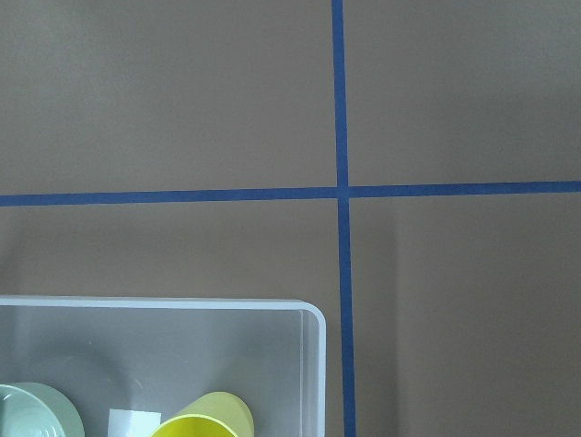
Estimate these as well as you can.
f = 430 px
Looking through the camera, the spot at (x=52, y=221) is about 38.3 centimeters away.
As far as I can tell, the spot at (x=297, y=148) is 37.8 centimeters from the camera.
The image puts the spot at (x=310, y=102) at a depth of 38.1 centimeters.
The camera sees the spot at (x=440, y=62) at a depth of 37.9 centimeters.
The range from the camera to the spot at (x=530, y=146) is 36.9 centimeters.
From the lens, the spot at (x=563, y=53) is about 37.4 centimeters away.
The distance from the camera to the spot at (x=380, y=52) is 38.2 centimeters.
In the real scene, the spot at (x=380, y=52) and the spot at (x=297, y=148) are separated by 11.4 centimeters, point to point.
